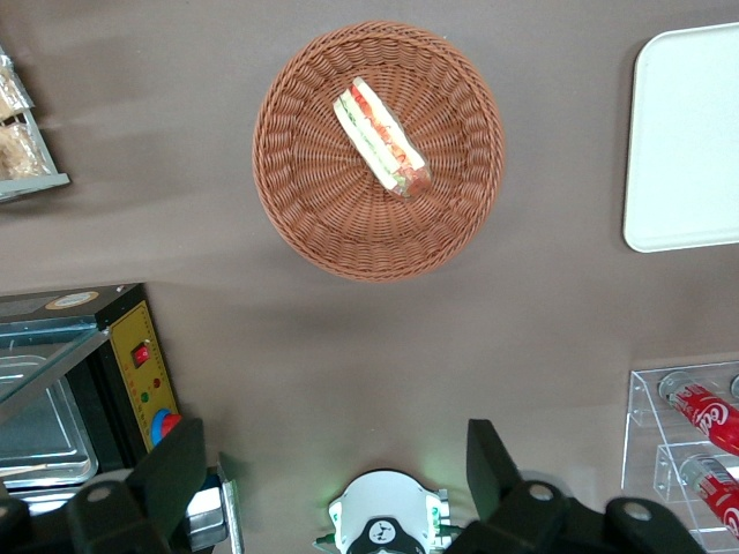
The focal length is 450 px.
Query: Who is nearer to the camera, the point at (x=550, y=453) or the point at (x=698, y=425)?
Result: Pretty sure it's the point at (x=698, y=425).
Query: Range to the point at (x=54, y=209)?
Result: Its depth is about 0.603 metres.
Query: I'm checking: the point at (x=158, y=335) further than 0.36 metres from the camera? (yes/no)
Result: Yes.
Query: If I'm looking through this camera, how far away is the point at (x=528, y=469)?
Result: Roughly 0.734 metres from the viewpoint.
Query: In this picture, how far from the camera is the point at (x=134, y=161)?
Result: The camera is 0.580 metres from the point at (x=134, y=161).
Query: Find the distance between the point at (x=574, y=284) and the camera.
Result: Roughly 0.627 metres.
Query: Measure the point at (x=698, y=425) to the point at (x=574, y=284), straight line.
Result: I get 0.254 metres.
